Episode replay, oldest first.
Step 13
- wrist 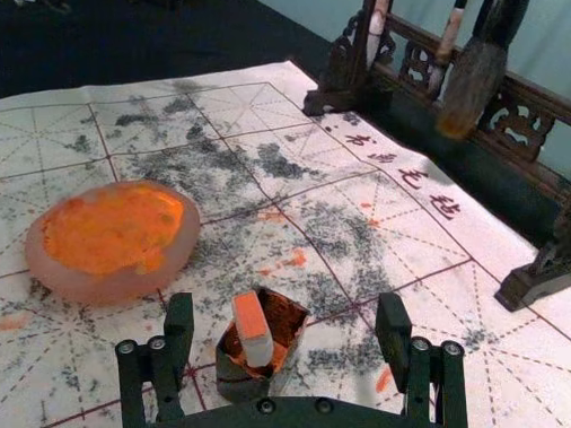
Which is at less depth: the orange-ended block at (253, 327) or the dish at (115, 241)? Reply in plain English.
Looks like the orange-ended block.
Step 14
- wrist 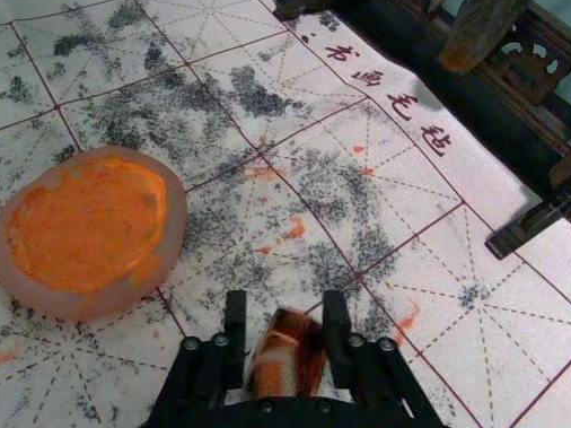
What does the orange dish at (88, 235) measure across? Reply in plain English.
102 mm wide.
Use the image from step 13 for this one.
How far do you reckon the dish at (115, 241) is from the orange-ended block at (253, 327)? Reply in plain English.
About 138 mm.
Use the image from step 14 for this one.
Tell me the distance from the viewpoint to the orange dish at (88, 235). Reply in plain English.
That's 233 mm.
